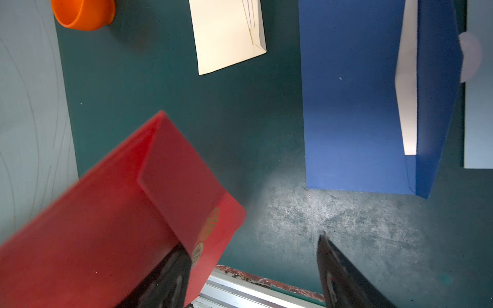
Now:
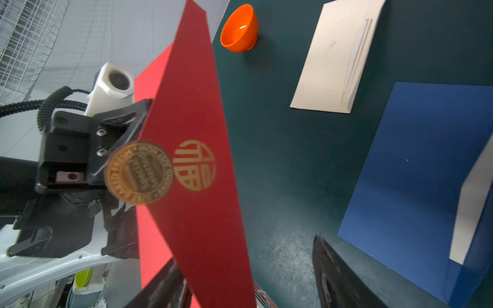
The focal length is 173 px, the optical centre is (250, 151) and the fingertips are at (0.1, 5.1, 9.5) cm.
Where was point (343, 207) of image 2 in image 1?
[301, 157]
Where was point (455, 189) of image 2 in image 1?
[390, 87]
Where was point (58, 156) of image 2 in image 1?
out of view
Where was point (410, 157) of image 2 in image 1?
[341, 73]
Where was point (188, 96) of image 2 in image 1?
out of view
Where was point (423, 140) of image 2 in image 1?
[346, 48]
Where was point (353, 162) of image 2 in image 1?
[292, 105]
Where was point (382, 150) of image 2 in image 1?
[314, 78]
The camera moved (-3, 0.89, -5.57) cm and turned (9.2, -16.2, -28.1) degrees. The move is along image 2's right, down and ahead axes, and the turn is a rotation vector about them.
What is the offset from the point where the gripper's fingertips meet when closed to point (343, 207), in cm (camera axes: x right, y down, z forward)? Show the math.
In image 1: (301, 157)
Lens distortion: small, but non-square pixels can throw off triangulation
Depth: about 24.5 cm
Right of the camera: about 13.1 cm
Down from the camera: about 7.4 cm
Offset = (right, down, depth) - fingertips = (13.1, 7.4, 24.5) - (0.1, 5.1, 9.5) = (13.0, 2.3, 15.0) cm
Would closing now pinch that exact spot? no
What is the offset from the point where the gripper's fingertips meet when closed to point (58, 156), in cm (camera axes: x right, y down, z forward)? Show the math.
In image 1: out of view, so can't triangulate
Depth: about 14.4 cm
Right of the camera = (x - centre x) * depth / focal length = (58 - 250) * 14.4 / 173 = -16.0 cm
Down from the camera = (y - centre y) * depth / focal length = (156 - 151) * 14.4 / 173 = 0.4 cm
Offset = (right, down, depth) - fingertips = (-16.0, 0.4, 14.4) - (0.1, 5.1, 9.5) = (-16.1, -4.7, 4.9) cm
Would closing now pinch that exact spot? no
